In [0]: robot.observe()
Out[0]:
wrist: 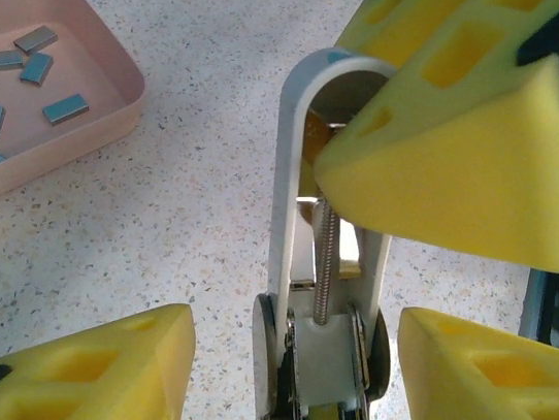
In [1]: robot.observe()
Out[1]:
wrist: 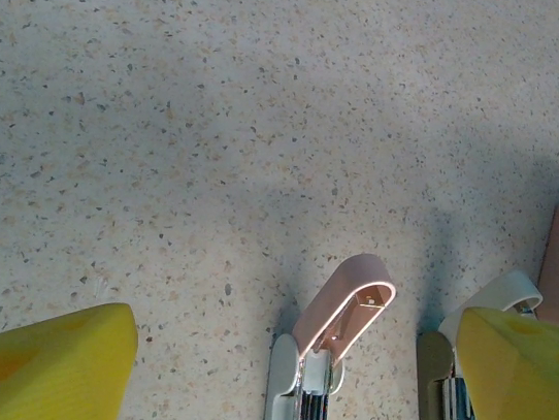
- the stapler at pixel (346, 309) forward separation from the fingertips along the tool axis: 64 mm
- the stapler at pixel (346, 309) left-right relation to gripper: right
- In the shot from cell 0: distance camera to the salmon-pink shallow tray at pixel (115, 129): 265 mm
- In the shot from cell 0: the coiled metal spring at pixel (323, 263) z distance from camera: 81 mm
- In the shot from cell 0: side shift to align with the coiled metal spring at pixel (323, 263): 6 mm to the right
